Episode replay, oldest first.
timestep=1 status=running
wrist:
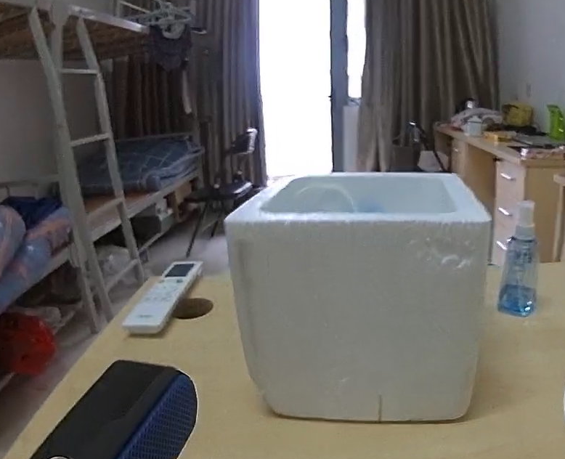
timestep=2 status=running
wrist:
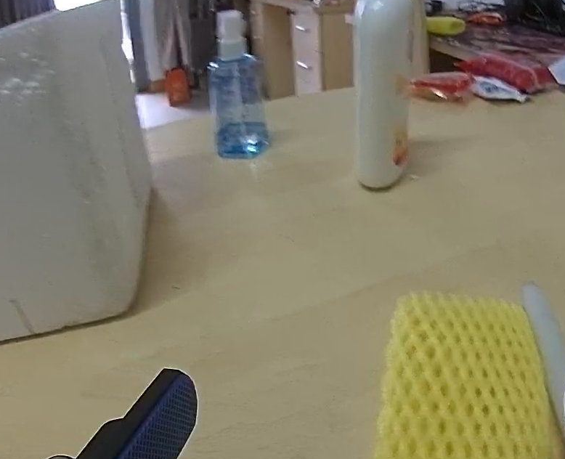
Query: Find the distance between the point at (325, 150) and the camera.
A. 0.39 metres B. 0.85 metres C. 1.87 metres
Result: A
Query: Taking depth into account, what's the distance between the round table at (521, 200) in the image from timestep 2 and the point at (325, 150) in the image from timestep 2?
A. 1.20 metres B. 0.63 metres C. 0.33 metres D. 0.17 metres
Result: D
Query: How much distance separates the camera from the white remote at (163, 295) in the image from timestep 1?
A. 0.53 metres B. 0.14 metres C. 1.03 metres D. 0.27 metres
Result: A
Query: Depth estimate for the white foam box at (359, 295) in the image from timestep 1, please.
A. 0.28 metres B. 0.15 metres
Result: A
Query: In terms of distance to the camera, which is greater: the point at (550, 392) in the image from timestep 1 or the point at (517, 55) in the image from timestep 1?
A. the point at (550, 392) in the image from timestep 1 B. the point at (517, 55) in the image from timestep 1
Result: B
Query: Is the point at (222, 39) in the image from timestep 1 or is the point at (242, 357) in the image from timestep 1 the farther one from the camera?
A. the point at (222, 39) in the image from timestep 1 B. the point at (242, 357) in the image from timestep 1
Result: A
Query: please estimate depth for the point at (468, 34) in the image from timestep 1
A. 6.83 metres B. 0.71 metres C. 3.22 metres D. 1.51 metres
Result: C
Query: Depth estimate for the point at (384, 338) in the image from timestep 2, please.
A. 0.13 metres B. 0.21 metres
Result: B
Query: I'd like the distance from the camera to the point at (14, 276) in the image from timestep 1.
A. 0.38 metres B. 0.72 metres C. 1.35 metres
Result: C
